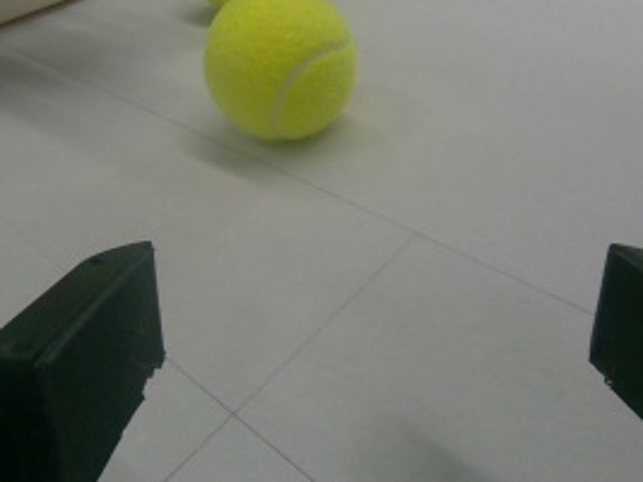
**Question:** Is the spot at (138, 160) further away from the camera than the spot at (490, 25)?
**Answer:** No.

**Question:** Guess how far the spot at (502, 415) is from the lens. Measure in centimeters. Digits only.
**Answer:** 14.0

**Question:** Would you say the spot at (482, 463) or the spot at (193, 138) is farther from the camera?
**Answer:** spot at (193, 138)

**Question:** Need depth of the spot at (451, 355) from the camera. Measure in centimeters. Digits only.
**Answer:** 15.5

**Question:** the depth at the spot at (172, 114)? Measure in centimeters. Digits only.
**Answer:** 27.5

